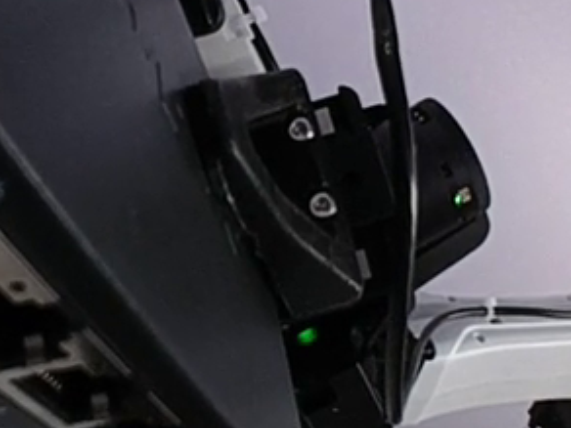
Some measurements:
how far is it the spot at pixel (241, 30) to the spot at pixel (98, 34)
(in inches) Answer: 5.9 in
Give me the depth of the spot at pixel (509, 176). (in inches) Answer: 29.5 in
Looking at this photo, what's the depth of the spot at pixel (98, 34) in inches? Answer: 2.7 in
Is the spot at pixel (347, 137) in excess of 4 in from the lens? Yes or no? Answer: yes
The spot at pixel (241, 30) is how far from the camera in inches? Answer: 8.3 in
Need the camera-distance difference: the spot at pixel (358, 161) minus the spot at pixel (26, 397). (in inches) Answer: 5.1 in
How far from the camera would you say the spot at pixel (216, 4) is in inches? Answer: 8.0 in
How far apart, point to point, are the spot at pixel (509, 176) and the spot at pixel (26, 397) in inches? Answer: 29.5 in
